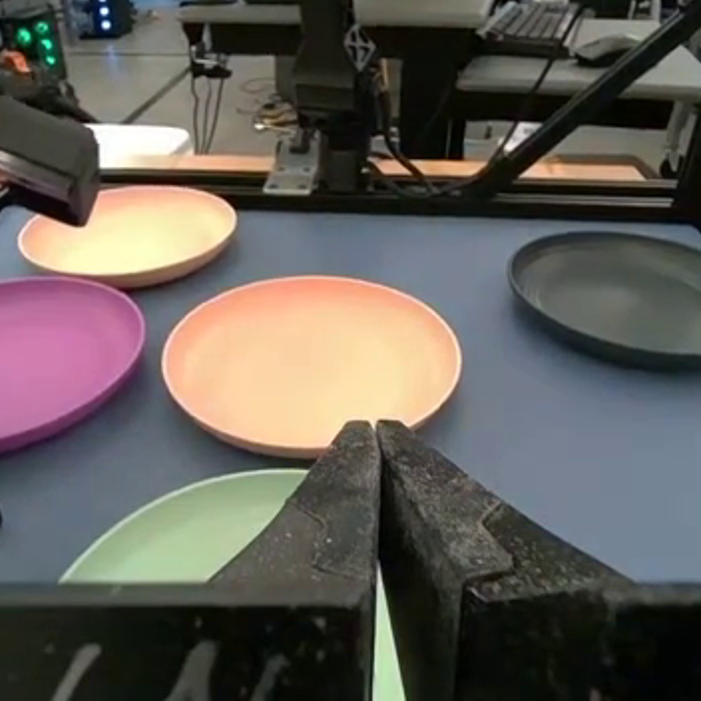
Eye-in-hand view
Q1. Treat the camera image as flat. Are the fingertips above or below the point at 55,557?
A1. Above

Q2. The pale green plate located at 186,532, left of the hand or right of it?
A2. Left

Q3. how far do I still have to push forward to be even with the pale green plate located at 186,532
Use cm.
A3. 16.7 centimeters

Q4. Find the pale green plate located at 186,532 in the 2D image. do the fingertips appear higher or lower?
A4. Higher

